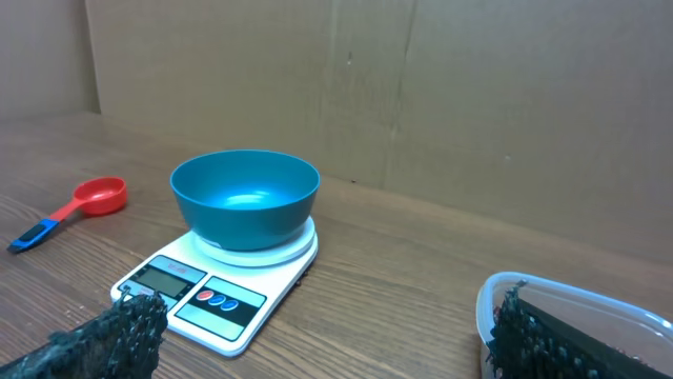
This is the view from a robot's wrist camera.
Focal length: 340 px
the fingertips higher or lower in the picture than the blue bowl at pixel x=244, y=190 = lower
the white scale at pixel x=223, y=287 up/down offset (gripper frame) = 16.1 cm down
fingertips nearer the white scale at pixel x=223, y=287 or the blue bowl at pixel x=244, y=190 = white scale
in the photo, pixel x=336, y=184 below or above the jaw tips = above
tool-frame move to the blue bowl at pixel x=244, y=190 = 12.2 cm left, 12.2 cm down, 34.4 cm forward
